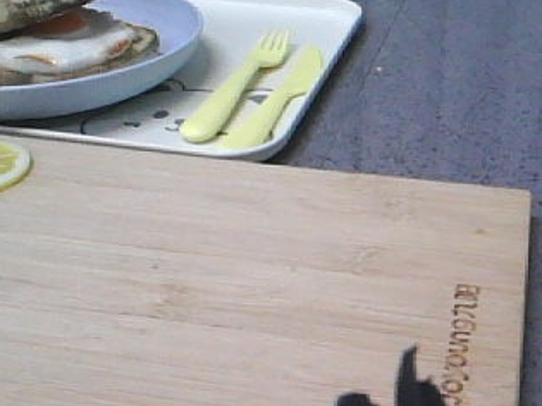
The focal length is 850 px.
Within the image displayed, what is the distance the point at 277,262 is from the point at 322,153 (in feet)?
0.429

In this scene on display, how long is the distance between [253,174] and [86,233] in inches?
3.46

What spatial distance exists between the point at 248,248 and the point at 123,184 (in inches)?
3.44

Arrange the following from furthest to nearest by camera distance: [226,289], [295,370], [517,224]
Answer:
[517,224], [226,289], [295,370]

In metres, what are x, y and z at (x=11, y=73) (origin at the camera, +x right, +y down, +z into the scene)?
(-0.145, -0.073, 0.506)

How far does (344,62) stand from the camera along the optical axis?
1.970ft

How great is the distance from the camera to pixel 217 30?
2.135ft

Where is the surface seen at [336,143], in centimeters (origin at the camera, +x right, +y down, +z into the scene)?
(3.8, -3.5, 49.7)

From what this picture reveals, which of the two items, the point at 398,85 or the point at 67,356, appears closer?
the point at 67,356

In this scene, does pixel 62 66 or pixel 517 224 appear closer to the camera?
pixel 517 224

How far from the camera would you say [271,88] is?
1.822ft

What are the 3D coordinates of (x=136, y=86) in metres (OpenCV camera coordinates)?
(-0.079, -0.069, 0.523)

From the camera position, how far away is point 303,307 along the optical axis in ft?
1.132

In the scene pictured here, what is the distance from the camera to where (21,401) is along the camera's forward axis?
31.1cm

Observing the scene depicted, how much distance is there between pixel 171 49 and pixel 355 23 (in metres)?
0.141

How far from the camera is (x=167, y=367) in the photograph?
32.0 centimetres

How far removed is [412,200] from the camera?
1.342ft

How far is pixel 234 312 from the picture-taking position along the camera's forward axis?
0.345 metres

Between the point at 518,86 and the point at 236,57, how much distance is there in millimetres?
197

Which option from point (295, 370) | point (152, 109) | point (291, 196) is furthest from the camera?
point (152, 109)

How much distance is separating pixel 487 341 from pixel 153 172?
201 millimetres

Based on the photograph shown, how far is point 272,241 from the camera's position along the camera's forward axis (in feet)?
1.266

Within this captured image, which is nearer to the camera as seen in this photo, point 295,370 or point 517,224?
point 295,370
